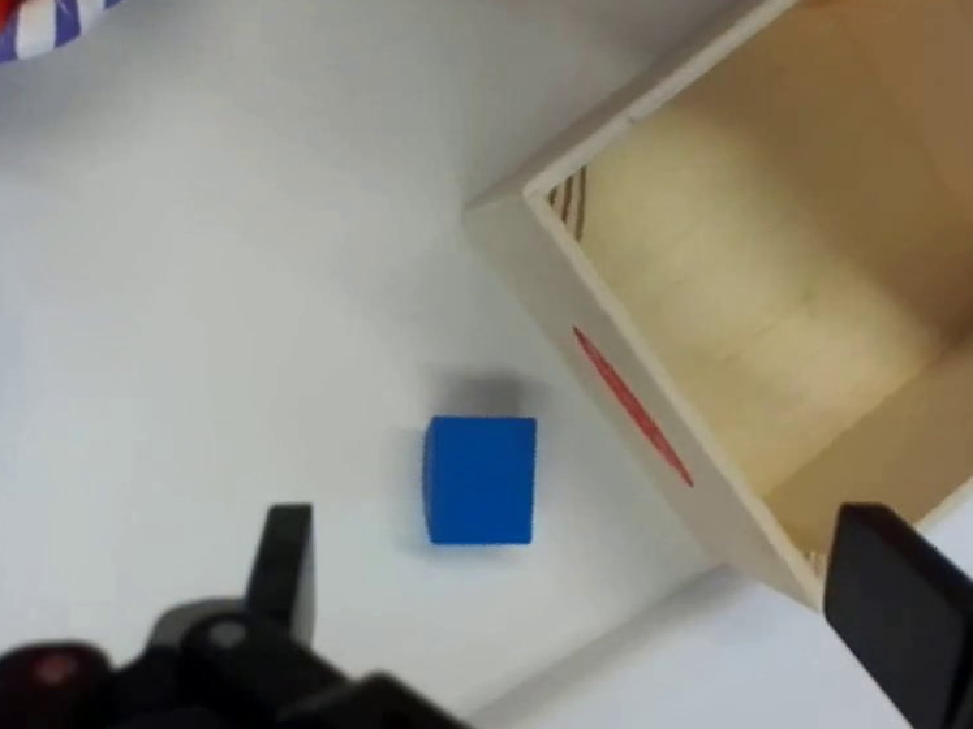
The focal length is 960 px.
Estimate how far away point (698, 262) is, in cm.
28.5
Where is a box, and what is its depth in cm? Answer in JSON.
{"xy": [831, 261], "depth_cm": 29.1}
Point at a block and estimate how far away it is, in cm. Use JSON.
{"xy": [479, 481], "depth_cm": 26.8}
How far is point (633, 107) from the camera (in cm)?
21.7
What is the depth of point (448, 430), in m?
0.265
